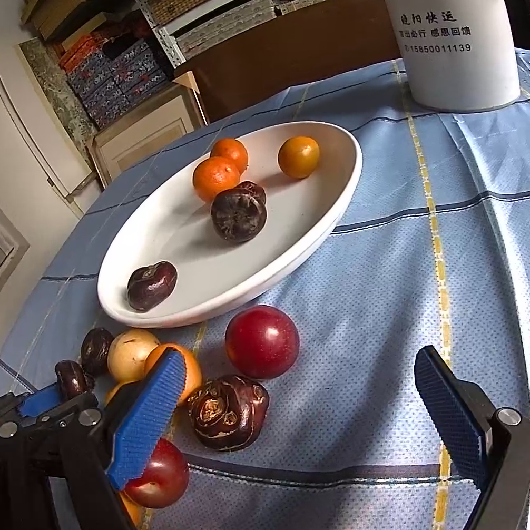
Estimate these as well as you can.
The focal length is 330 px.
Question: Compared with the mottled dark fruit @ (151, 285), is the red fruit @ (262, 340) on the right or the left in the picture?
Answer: right

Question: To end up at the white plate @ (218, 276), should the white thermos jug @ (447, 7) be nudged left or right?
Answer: left

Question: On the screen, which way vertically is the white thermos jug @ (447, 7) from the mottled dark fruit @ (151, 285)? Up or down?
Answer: up

